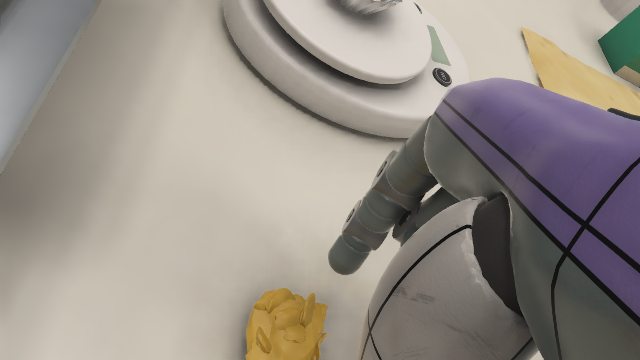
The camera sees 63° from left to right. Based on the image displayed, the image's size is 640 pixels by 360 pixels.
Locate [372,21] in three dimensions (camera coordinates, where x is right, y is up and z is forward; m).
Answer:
(0.029, 0.089, 0.293)

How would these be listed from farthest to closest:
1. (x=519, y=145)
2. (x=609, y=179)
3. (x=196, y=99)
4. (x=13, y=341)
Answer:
(x=196, y=99) → (x=13, y=341) → (x=519, y=145) → (x=609, y=179)

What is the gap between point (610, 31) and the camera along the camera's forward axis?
1.879 feet

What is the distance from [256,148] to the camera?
0.820 feet

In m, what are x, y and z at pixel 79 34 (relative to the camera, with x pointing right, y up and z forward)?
(-0.069, 0.042, 0.151)

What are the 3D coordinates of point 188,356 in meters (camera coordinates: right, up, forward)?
(-0.046, -0.062, 0.182)

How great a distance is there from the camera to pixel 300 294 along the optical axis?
0.218 metres

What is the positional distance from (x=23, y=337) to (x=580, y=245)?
0.530 ft

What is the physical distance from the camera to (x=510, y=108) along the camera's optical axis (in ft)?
0.337

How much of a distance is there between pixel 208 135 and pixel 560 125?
0.178 m

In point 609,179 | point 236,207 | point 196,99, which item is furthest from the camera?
point 196,99

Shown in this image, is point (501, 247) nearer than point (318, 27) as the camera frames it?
Yes

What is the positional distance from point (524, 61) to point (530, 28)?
0.070m

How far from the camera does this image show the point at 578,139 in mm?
79

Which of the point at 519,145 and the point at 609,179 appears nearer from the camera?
the point at 609,179

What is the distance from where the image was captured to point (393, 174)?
0.168 meters

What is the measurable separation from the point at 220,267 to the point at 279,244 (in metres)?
0.030

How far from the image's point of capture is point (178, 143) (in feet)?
0.752

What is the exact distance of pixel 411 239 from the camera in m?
0.099

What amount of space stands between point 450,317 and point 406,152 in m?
0.079

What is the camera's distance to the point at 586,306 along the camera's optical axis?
0.062m

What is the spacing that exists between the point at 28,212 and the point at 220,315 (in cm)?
7.7
